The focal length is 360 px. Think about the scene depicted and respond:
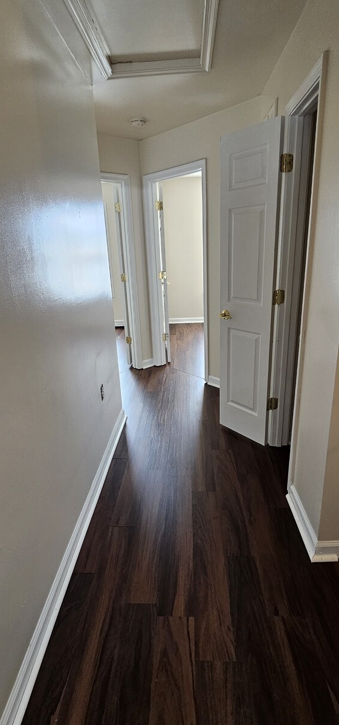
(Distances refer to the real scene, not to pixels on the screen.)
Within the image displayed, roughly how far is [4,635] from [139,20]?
2.57 m

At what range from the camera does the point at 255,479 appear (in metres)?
2.18

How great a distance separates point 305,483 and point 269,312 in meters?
1.03

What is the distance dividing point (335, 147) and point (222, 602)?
1.82m

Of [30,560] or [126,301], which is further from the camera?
[126,301]

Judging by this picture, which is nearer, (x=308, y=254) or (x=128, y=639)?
(x=128, y=639)

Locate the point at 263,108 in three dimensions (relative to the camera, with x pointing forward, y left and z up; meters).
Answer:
(2.59, -0.67, 1.82)

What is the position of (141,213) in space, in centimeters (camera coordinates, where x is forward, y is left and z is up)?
(381, 30, 157)

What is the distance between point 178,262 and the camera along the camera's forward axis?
6.04m

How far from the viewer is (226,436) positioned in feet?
8.85

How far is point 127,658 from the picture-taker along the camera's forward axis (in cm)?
126

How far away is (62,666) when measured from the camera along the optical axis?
1.24m

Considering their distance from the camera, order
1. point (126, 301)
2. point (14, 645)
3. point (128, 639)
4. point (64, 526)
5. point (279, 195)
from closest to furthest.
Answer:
1. point (14, 645)
2. point (128, 639)
3. point (64, 526)
4. point (279, 195)
5. point (126, 301)

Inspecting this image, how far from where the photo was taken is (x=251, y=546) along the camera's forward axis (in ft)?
5.58

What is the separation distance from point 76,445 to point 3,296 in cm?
92

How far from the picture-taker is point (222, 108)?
113 inches

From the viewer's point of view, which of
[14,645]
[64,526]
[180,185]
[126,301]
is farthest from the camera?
[180,185]

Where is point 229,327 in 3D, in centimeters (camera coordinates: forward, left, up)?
(259, -43, 25)

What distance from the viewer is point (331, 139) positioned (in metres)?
1.39

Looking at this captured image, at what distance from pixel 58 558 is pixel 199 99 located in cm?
307

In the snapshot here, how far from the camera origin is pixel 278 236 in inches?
83.6

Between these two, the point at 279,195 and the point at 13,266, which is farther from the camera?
the point at 279,195

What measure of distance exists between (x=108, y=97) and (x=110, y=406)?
217 centimetres
